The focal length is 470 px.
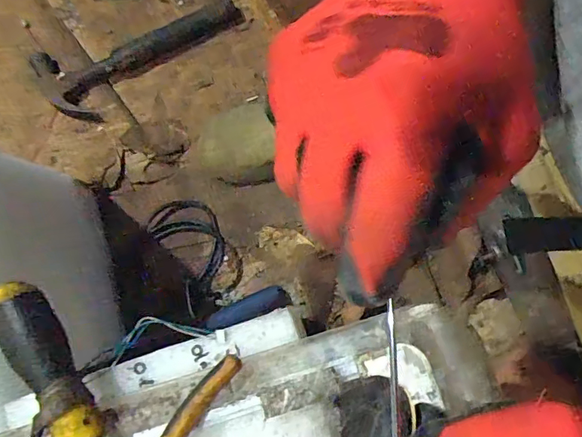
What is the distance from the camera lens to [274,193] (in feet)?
2.088

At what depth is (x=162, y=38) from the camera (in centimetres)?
69.1

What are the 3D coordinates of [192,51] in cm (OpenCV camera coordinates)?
(-14.9, -25.4, 70.5)

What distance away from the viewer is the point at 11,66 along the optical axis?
2.288 feet

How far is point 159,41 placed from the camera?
691 mm

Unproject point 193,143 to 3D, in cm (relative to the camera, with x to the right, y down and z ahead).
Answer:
(-13.8, -10.6, 66.2)

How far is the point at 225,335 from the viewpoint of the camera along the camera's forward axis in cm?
34.4

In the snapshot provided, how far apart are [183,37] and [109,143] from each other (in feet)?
0.641

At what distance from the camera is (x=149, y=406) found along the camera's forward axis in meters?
0.319

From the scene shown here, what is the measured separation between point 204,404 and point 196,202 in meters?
0.377

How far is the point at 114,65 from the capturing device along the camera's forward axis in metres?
0.683

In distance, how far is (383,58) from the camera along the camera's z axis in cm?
13.5

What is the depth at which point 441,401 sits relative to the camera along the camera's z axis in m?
0.310

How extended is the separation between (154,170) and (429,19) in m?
0.562

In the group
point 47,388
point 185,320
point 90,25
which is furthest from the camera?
point 90,25

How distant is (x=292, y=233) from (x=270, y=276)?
0.064 meters

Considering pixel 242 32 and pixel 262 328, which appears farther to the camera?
pixel 242 32

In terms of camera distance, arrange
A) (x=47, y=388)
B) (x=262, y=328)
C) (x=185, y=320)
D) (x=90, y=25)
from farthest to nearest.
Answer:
1. (x=90, y=25)
2. (x=185, y=320)
3. (x=262, y=328)
4. (x=47, y=388)

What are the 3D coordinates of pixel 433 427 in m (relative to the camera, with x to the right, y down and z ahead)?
(0.092, 0.134, 0.303)

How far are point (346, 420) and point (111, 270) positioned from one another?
0.408m

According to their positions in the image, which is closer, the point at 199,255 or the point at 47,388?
the point at 47,388

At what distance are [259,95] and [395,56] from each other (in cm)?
56.9

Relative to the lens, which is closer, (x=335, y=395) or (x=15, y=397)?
(x=335, y=395)
